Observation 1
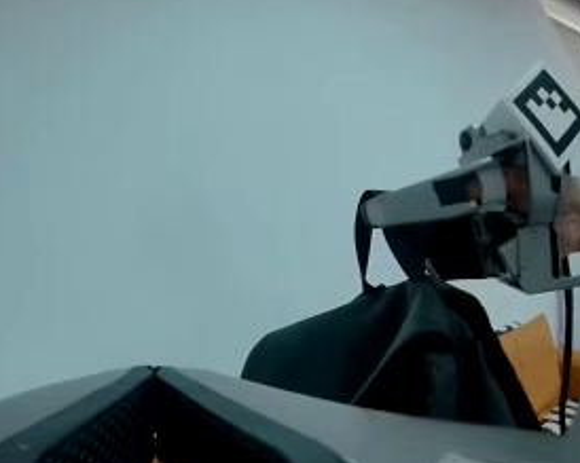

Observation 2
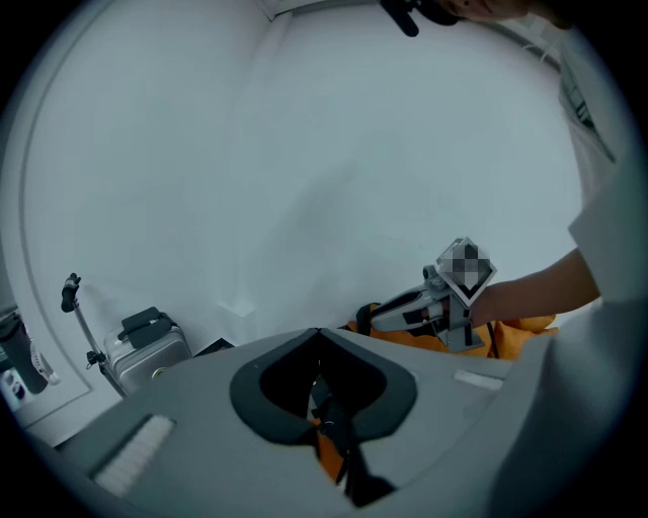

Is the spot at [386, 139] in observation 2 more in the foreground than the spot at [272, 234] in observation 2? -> yes
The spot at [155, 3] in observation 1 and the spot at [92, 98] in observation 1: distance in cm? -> They're about 48.0 cm apart.
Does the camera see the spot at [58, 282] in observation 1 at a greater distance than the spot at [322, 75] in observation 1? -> no
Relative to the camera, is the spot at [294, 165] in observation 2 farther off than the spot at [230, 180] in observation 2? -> no
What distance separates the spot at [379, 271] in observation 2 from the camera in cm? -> Its depth is about 64.3 cm.
